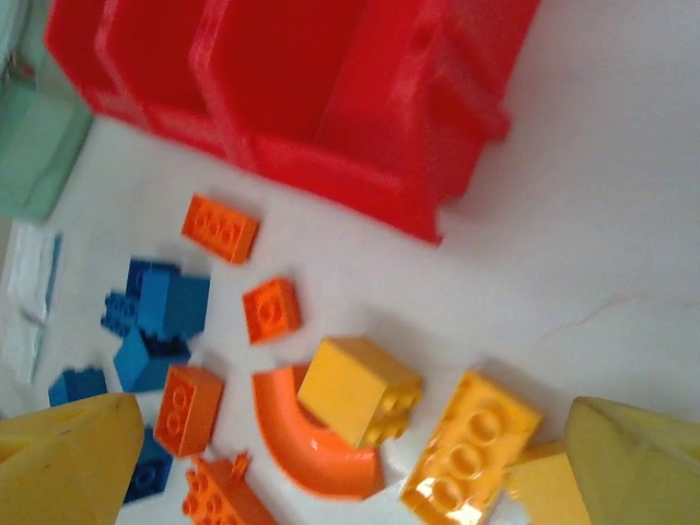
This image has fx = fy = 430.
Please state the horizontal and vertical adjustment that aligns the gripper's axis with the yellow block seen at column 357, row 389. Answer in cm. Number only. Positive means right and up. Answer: [0.2, -5.4]
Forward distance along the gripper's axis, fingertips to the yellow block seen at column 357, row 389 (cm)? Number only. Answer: 6.6
